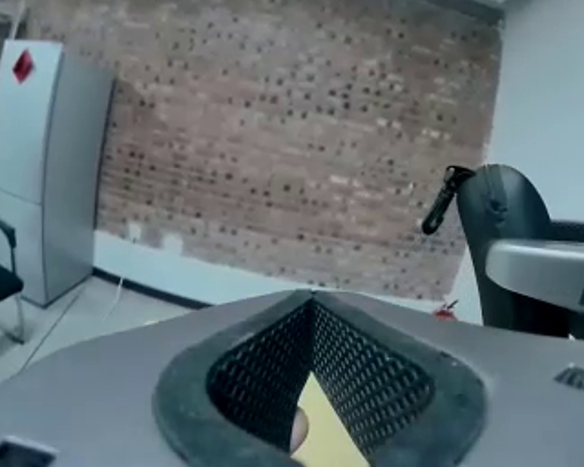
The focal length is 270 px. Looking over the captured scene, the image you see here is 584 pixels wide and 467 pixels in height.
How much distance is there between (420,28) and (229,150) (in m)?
1.477

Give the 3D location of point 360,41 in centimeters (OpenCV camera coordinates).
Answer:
(41.8, -115.6, 136.4)

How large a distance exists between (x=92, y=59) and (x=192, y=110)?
0.895 meters

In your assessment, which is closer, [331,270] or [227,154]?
[227,154]

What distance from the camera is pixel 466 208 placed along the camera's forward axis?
6.49 inches

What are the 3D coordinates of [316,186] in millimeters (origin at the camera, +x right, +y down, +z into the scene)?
(151, -282, 1669)

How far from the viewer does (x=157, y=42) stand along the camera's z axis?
55.07 inches

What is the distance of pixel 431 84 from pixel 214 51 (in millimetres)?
1408

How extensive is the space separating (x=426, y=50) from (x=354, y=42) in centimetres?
47.9

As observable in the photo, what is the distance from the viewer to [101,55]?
1425 mm

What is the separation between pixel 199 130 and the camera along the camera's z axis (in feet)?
5.182

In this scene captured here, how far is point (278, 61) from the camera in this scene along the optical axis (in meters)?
1.426

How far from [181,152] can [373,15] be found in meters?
1.510

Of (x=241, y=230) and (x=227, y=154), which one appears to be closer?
(x=227, y=154)

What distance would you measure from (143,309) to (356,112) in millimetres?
1854

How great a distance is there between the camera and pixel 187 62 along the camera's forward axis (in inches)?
56.76

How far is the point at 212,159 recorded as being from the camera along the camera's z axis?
5.365 ft

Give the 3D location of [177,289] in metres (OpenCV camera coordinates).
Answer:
(-0.790, 0.410, 1.920)

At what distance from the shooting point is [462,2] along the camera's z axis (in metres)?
1.218

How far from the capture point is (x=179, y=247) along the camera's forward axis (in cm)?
182.4
